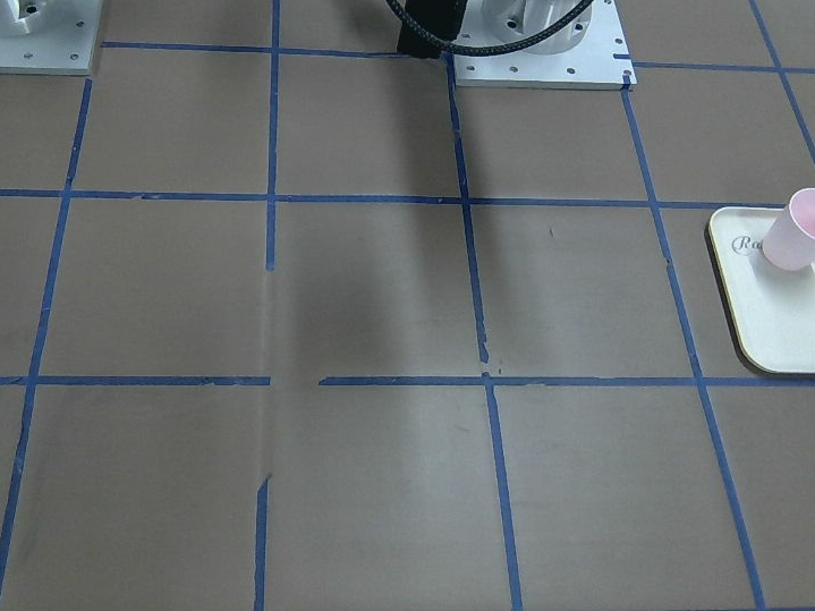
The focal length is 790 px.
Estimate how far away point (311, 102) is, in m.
1.046
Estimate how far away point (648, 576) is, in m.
0.767
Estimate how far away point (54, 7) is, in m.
1.086
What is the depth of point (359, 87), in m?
1.056
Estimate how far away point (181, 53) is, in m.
1.082
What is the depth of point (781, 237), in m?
0.914
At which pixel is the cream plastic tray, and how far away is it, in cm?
(809, 320), 91.4 cm
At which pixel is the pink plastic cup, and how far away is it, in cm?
(813, 220), 93.6 cm
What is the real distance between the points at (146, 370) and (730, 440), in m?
0.632
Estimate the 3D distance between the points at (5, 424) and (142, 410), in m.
0.139
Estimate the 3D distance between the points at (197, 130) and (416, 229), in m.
0.312
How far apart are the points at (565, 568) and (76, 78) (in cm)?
83.4
